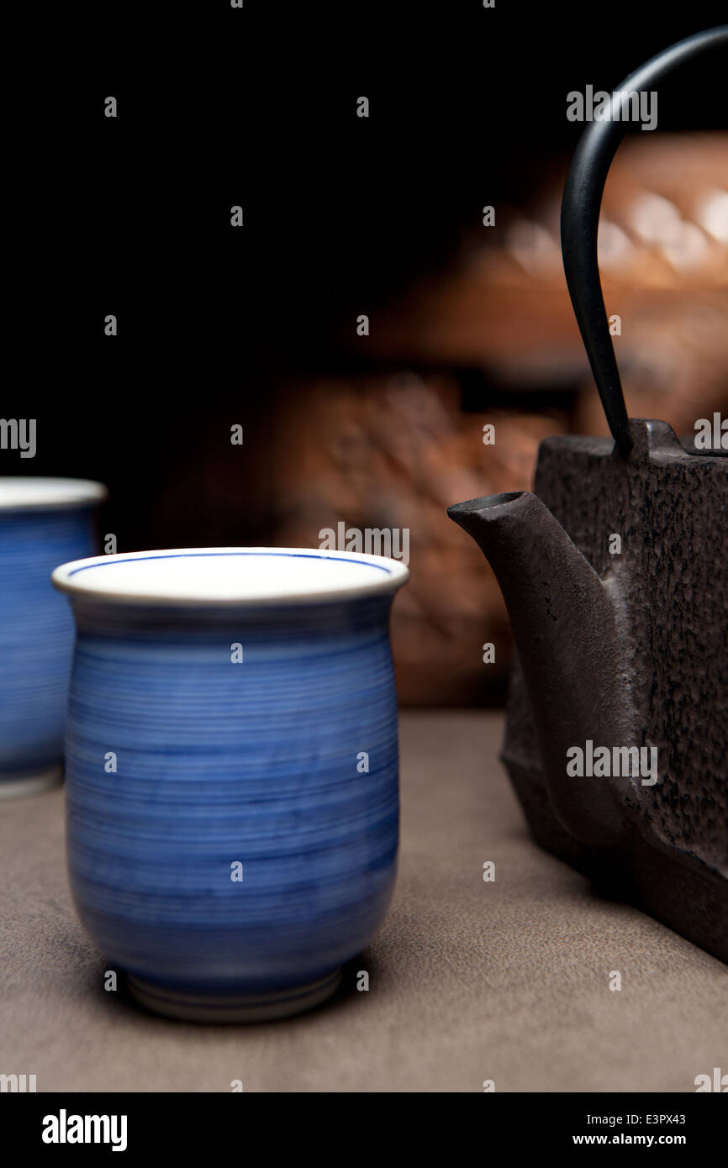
From the teapot spout at [560, 649] to the second blue ceramic cup at [231, 772] it is 89 millimeters.
A ruler laid along the cup foot base at [234, 1002] would read about 41 millimeters.
A gripper closing on the second blue ceramic cup at [231, 772] needs an opening of about 64 millimeters.
